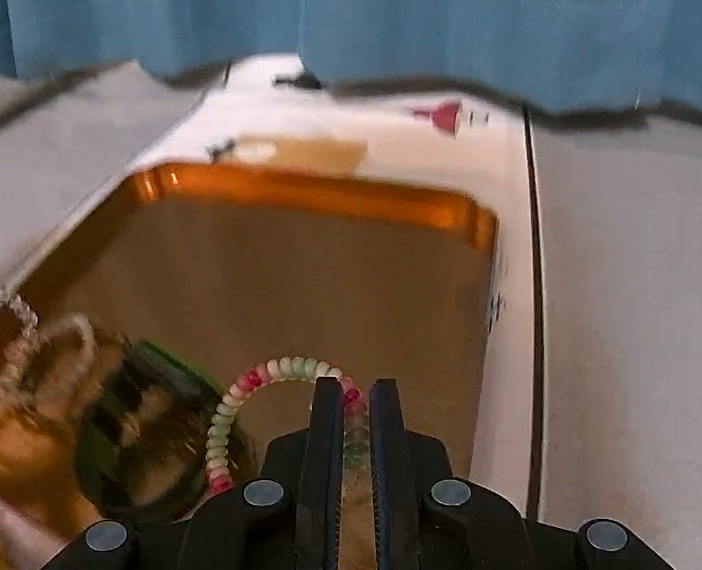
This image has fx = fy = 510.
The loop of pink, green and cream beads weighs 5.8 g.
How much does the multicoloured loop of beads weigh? 5.8 g
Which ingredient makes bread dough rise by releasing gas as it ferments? Yeast
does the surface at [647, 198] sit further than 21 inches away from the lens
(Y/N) N
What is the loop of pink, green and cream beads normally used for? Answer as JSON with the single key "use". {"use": "worn as jewellery, such as a bracelet"}
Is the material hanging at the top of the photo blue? Yes, it is blue.
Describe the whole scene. A shiny orange-brown tray sits on a white surface with a few ring-shaped items in its lower left part, including a beaded loop and a dark green band. Black gripper jaws reach in from the bottom of the photo. Grey surfaces lie on either side, and blue material hangs across the back.
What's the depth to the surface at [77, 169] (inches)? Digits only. 15.7
